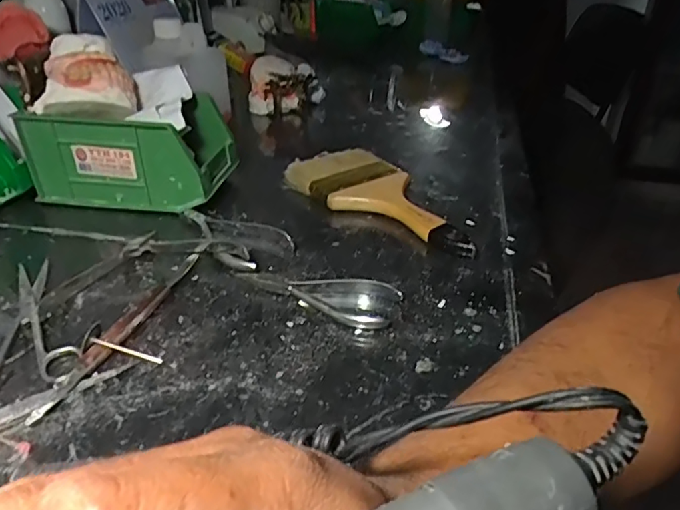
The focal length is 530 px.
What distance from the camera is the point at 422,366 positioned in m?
0.337

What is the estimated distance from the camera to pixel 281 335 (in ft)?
1.190

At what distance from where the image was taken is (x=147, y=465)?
0.340ft

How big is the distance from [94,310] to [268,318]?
4.89 inches

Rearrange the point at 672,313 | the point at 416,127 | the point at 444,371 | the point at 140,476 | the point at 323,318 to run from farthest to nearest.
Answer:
the point at 416,127
the point at 323,318
the point at 444,371
the point at 672,313
the point at 140,476

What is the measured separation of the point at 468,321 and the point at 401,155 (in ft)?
1.084

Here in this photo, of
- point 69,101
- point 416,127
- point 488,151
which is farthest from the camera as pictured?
point 416,127

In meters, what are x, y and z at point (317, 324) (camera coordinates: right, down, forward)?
(-0.015, 0.048, 0.371)

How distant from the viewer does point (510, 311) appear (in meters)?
0.382

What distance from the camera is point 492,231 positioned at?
483mm

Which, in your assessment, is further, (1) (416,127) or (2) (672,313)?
(1) (416,127)

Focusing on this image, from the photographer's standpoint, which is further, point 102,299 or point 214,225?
point 214,225

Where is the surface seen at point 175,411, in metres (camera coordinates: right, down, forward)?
(-0.093, 0.088, 0.307)

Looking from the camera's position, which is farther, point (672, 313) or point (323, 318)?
point (323, 318)

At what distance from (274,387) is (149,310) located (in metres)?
0.114

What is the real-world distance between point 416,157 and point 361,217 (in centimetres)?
16.9

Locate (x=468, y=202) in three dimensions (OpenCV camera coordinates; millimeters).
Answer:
(129, -53, 533)

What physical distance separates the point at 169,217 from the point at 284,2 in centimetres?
99.7

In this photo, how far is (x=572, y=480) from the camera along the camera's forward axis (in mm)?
121

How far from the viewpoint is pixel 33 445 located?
28.8cm

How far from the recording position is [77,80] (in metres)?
0.475

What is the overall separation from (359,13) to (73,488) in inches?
48.89

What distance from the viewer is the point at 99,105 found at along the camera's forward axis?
1.576 feet
